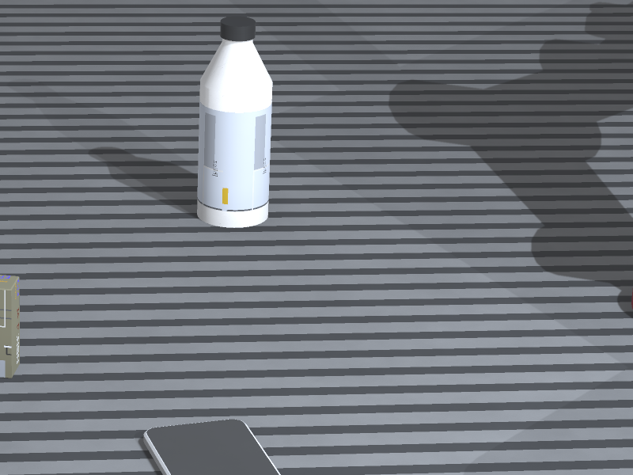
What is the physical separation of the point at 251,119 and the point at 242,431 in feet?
1.393

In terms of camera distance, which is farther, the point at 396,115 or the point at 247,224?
the point at 396,115

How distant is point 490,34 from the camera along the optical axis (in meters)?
2.800

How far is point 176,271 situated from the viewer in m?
2.160

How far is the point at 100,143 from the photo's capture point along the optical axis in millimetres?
2438

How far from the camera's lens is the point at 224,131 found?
2223 millimetres

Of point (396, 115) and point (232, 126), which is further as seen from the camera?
point (396, 115)

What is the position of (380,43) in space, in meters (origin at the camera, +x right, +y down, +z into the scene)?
(0.068, -0.205, 2.757)

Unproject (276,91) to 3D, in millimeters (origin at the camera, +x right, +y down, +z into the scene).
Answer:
(-40, -145, 2597)

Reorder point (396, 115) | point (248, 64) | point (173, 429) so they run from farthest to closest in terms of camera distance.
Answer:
1. point (396, 115)
2. point (248, 64)
3. point (173, 429)

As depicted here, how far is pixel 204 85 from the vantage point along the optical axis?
222.3 centimetres

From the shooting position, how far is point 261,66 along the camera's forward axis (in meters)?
2.225

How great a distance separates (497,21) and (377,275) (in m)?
0.740

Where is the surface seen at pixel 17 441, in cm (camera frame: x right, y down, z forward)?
(-21.3, 14.5, 186.0)

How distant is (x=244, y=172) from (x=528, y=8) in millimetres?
749

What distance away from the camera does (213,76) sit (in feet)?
7.275

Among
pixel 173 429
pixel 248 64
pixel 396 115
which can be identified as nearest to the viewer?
pixel 173 429

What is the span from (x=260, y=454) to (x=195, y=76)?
85.9 centimetres

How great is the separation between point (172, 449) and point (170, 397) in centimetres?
10.3

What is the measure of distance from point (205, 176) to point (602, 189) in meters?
0.378

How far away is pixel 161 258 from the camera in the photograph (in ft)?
7.167

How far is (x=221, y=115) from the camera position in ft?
7.277
